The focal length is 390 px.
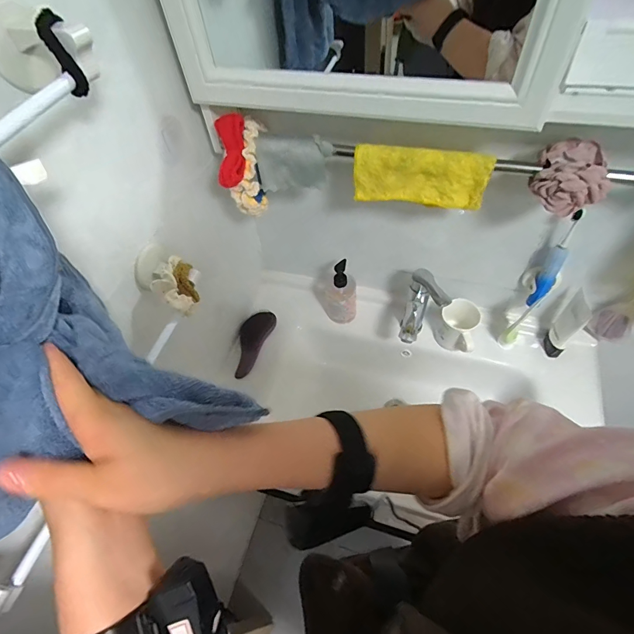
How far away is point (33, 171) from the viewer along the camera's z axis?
1.020ft

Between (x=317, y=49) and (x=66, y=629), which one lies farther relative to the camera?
(x=317, y=49)

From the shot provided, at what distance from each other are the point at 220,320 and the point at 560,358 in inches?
29.95

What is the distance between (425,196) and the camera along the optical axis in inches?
23.96

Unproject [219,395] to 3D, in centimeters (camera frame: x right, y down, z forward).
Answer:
(-7.1, 5.7, 28.1)

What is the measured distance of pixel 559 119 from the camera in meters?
0.470

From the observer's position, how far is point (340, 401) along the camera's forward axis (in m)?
1.003

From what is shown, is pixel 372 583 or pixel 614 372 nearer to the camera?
pixel 372 583

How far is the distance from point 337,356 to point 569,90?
70.0 centimetres

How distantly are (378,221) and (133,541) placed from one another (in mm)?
719

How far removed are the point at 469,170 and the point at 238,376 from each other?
2.057ft

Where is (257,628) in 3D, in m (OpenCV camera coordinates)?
(-0.182, 0.955, 1.196)

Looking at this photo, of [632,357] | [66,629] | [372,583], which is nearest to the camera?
[66,629]

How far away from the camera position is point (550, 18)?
1.285ft

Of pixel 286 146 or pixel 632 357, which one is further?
pixel 632 357

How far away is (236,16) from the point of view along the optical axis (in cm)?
69.4

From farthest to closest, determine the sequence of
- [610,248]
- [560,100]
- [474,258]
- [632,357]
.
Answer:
[632,357] → [474,258] → [610,248] → [560,100]

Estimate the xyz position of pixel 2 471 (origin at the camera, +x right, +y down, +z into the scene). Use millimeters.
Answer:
(-185, 90, 229)

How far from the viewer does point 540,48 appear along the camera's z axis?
1.355 feet

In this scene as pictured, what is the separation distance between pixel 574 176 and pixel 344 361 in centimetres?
64.0

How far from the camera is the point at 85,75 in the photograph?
0.353m

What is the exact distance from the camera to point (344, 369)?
1008mm

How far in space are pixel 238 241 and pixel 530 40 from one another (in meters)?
0.653
